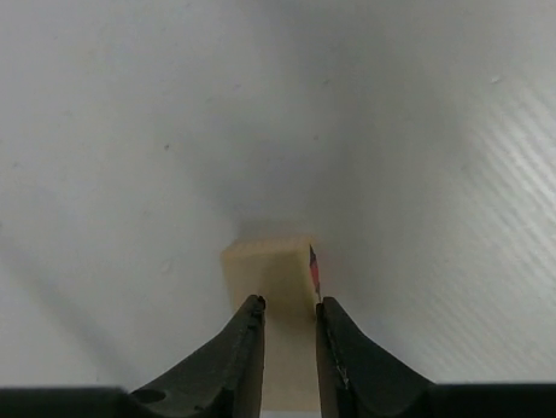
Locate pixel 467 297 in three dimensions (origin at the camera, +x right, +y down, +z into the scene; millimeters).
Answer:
(60, 28, 147)

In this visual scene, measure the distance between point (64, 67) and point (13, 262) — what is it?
85 mm

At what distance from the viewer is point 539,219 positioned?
136 mm

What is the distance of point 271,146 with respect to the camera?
15.5cm

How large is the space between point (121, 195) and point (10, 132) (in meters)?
0.052

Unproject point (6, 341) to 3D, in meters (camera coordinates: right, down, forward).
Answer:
(-0.121, 0.059, 0.211)

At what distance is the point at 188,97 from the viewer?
0.526ft

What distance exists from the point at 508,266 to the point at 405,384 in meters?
0.080

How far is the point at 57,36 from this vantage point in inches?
6.70

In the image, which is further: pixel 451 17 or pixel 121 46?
pixel 121 46

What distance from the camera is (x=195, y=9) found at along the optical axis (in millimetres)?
153

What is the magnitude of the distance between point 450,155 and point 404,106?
0.020 meters

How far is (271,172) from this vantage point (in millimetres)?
157

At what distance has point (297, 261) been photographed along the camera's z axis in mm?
148

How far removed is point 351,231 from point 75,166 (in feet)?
0.345

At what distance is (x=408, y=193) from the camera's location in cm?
14.6

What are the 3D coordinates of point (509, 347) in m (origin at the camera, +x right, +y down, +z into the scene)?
(0.074, 0.044, 0.146)

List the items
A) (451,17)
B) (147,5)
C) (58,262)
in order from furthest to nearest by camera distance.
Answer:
(58,262) → (147,5) → (451,17)

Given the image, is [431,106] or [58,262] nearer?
[431,106]

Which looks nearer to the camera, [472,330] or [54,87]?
[472,330]

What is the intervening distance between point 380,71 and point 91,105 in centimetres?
10.2

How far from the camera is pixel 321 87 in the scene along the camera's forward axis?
147mm

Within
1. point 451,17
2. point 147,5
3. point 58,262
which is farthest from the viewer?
point 58,262
